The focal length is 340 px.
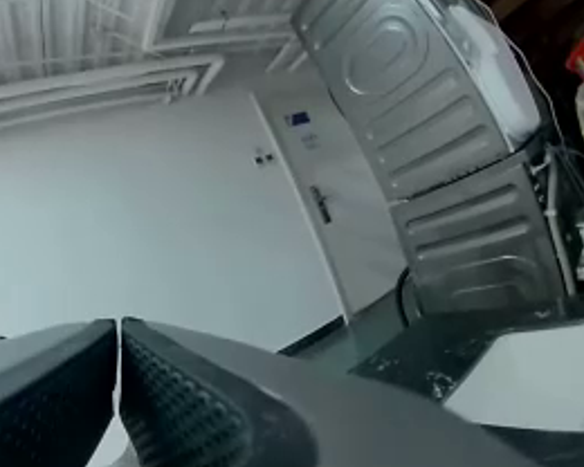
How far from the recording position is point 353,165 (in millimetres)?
3374

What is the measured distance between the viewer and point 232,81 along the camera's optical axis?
2829 millimetres

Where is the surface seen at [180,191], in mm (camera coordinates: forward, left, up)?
(2373, 773, 283)

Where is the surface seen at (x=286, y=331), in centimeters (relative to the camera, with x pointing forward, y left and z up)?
(271.0, 1.9, -72.2)

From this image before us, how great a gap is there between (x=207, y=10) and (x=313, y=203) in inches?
69.41

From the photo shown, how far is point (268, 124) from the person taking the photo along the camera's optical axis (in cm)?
291.9

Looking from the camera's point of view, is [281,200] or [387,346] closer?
[387,346]

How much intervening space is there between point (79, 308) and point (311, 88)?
2842 millimetres

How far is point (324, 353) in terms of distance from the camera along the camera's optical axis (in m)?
2.877

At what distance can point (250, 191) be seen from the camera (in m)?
2.707

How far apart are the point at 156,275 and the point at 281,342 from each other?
3.530 feet

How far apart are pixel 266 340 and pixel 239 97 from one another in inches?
77.22

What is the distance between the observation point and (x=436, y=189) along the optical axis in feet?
3.897

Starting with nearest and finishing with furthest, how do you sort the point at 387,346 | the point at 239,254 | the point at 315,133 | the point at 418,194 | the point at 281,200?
the point at 387,346 < the point at 418,194 < the point at 239,254 < the point at 281,200 < the point at 315,133

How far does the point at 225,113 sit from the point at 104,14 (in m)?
1.313

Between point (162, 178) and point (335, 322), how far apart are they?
177.4 cm

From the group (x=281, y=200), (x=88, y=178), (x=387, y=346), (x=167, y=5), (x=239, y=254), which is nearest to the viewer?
(x=387, y=346)

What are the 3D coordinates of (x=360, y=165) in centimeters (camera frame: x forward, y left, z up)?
(342.1, -66.1, 62.0)

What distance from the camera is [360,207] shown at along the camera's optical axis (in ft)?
10.854

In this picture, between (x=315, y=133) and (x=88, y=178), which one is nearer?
(x=88, y=178)

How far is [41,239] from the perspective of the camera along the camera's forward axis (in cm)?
176.9

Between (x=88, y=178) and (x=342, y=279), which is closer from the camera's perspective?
(x=88, y=178)

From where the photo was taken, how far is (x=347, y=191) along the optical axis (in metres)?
3.256
